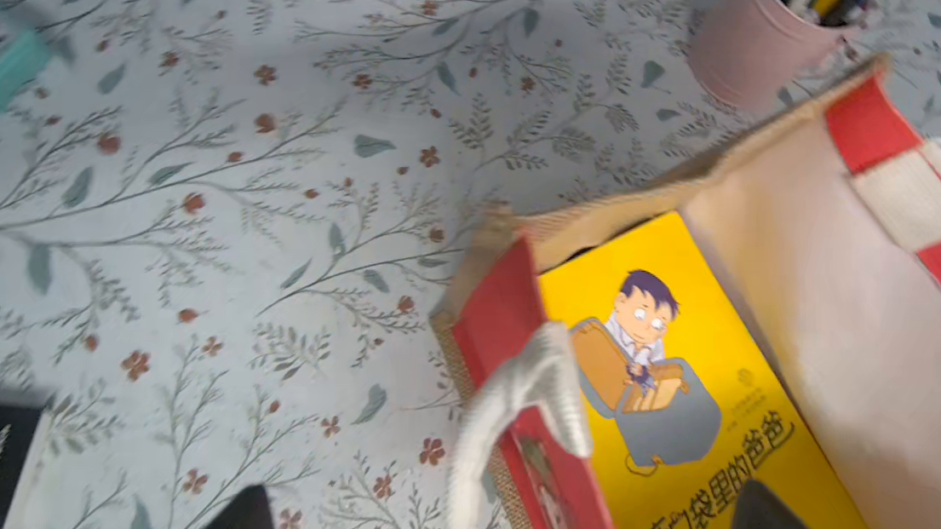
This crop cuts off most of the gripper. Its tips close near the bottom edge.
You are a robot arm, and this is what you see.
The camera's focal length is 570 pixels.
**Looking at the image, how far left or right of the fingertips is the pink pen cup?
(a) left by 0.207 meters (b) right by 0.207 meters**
(b)

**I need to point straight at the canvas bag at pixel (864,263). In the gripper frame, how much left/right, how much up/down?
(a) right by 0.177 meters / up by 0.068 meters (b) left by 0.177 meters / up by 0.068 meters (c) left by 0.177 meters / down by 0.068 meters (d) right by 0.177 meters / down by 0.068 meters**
(d)

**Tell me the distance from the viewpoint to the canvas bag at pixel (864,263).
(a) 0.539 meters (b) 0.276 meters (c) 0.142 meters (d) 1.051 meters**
(b)

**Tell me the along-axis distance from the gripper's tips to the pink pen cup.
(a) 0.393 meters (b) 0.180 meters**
(a)

